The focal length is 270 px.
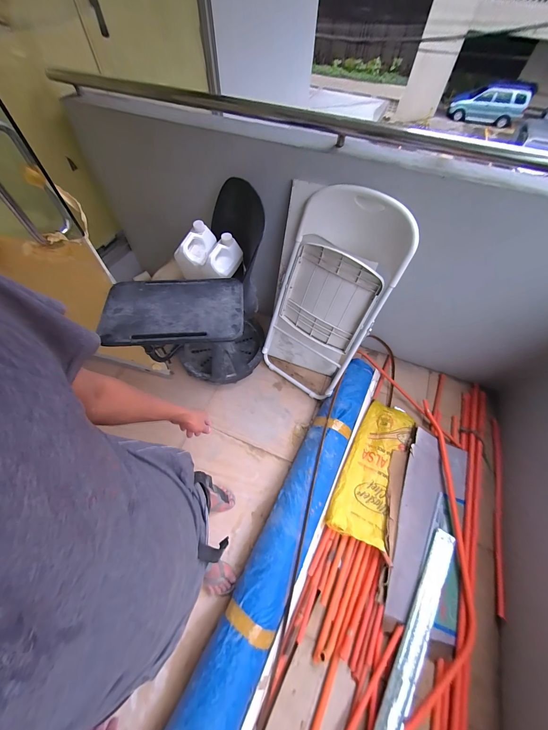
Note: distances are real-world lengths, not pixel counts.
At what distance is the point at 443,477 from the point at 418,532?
294 millimetres

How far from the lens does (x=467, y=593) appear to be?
1.053 metres

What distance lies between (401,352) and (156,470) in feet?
5.176

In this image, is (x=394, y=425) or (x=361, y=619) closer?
(x=361, y=619)

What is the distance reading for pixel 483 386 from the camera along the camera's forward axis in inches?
57.41

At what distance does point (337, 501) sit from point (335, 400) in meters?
0.456

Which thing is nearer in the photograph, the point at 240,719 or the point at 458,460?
the point at 240,719

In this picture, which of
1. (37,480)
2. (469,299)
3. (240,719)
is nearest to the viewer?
(37,480)

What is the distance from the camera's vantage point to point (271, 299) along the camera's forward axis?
165.9cm

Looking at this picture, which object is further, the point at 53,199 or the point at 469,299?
the point at 469,299

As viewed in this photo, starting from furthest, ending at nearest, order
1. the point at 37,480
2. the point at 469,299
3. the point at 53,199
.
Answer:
the point at 469,299 → the point at 53,199 → the point at 37,480

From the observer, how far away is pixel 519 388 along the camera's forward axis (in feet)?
4.407

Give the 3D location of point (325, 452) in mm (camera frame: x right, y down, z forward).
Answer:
(239, 404, 1225)

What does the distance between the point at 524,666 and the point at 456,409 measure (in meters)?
0.978

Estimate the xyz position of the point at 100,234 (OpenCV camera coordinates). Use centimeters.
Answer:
(-106.3, -80.2, 163.0)

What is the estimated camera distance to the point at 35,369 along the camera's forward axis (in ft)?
0.602

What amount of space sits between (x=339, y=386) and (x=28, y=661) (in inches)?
51.10

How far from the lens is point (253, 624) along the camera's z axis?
93.1cm

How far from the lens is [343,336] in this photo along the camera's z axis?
123.8cm

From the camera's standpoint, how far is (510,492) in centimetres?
127.5

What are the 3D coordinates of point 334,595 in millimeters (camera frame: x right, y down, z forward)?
(237, 907, 1045)

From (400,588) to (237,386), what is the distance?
3.726 feet

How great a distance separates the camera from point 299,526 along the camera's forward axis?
109.8cm
